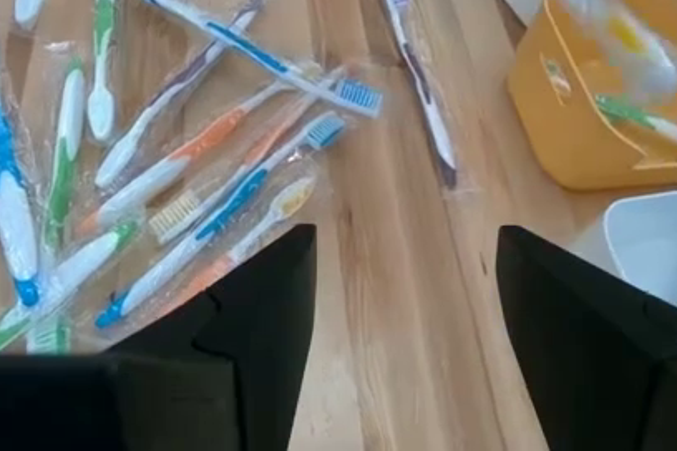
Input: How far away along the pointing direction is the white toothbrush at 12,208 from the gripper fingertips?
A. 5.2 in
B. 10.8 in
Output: A.
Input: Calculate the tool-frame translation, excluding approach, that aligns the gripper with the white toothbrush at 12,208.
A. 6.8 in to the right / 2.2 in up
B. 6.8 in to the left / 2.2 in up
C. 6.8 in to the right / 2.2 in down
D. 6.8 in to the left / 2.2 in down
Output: D.
